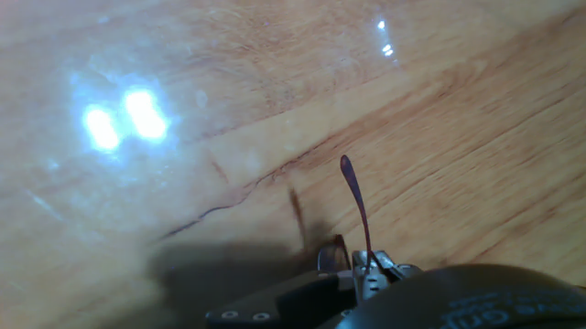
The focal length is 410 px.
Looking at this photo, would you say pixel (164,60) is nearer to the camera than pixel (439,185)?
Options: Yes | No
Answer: Yes
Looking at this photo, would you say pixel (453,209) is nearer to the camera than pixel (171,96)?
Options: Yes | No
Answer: No
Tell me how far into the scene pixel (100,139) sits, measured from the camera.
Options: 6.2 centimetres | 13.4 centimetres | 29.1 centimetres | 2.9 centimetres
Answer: 29.1 centimetres
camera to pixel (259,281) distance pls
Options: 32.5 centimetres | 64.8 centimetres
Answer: 32.5 centimetres
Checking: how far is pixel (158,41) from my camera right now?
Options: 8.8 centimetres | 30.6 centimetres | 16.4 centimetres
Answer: 30.6 centimetres
